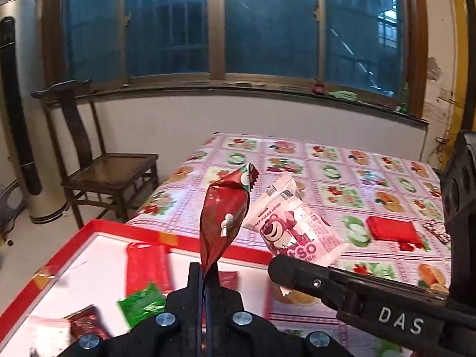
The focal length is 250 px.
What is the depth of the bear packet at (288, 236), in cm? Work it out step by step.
Actual size ≈ 4.0 cm
Edges: (272, 253), (314, 211)
Size in the image = sqrt((314 - 272)^2 + (253 - 211)^2) = 59 px
Depth = focal length * actual size / size in the image = 250 * 4.0 / 59 = 16.9 cm
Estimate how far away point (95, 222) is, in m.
0.33
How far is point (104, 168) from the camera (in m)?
1.25
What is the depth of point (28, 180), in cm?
141.3
